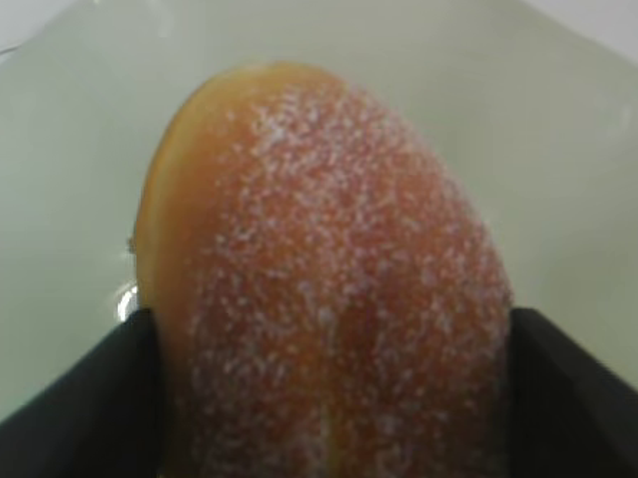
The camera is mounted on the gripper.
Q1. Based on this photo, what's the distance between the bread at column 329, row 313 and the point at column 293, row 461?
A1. 20 mm

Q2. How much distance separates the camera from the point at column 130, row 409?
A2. 101 mm

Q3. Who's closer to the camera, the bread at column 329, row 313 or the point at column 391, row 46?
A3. The bread at column 329, row 313

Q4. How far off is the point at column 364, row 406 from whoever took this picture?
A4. 100 mm

